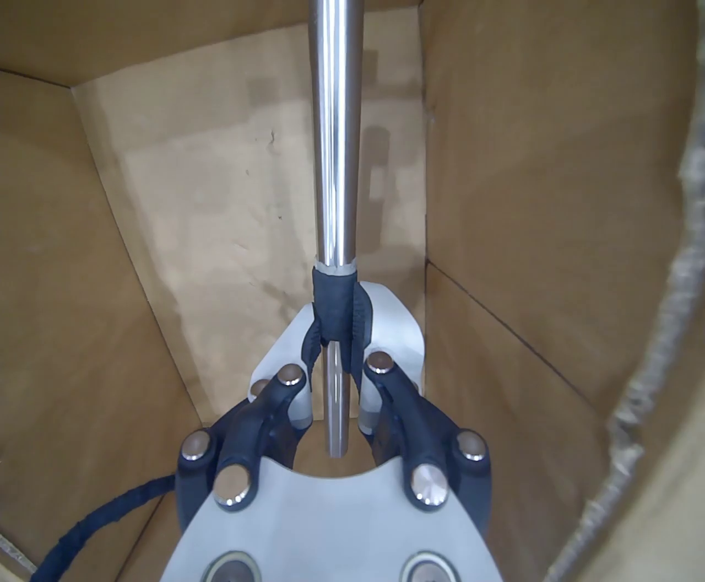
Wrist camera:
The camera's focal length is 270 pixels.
Which is the more faraway one, the bare box floor at column 220, row 210 or the shiny metal rod at column 335, row 138? The bare box floor
Which one is more in the foreground, the spot at column 325, row 23 or the spot at column 427, row 129? The spot at column 325, row 23
Tell me which of the spot at column 229, row 130 and the spot at column 307, row 447 is more distant from the lens. The spot at column 307, row 447
Looking from the camera, how much further away is the spot at column 414, row 104 than the spot at column 405, row 560? 11.1 cm
